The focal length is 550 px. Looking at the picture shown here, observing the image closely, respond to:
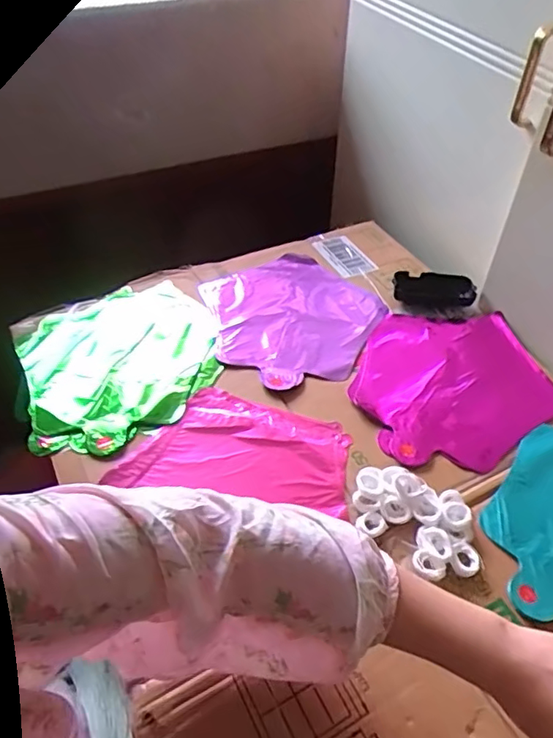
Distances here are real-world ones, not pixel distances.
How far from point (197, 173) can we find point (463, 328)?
2.417 feet

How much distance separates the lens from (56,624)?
0.333 m

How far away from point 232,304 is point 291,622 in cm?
49.1

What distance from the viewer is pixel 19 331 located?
764mm

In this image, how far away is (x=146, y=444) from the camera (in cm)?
60.6

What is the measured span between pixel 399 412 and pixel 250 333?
22.0 cm

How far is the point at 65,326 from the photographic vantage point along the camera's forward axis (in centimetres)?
75.6

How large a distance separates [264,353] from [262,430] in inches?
4.98

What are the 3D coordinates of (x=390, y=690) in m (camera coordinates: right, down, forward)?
(0.090, 0.254, 0.437)

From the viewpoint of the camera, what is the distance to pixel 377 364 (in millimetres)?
698

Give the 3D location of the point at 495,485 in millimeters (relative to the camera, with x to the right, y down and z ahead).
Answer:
(228, 121, 574)

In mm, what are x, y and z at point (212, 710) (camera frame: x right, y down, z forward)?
(-50, 266, 430)

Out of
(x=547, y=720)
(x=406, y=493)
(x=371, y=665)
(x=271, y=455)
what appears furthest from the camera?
(x=271, y=455)

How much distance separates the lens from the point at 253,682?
441 millimetres

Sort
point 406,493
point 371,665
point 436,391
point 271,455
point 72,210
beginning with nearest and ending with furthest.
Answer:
point 371,665 < point 406,493 < point 271,455 < point 436,391 < point 72,210

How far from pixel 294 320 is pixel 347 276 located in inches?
5.88

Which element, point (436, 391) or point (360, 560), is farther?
point (436, 391)

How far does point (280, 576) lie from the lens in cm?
34.6

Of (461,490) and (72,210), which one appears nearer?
(461,490)

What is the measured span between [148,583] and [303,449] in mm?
282

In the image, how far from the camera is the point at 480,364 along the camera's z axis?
2.302ft

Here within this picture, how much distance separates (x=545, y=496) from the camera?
0.565 metres

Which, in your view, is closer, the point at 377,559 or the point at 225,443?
the point at 377,559
